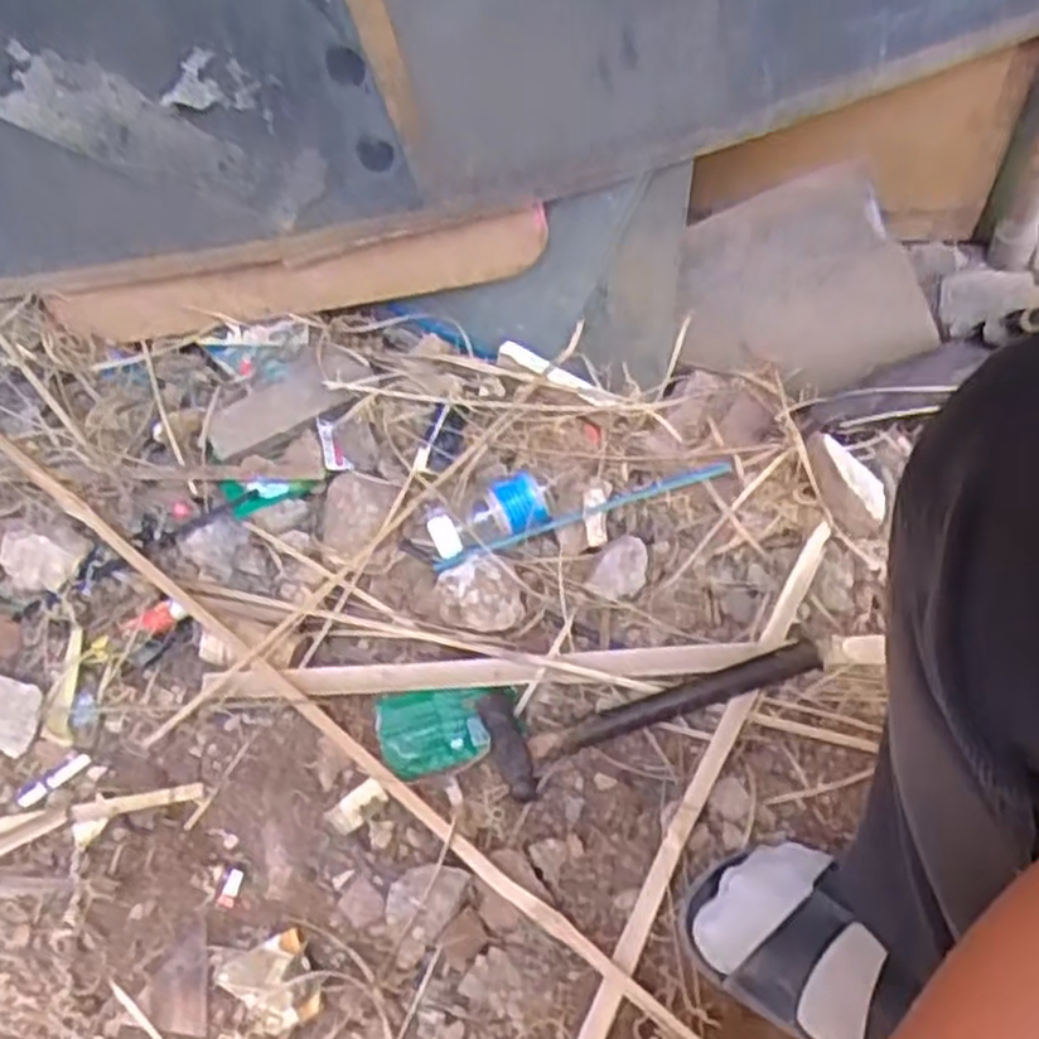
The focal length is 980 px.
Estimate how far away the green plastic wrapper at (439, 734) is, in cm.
67.5
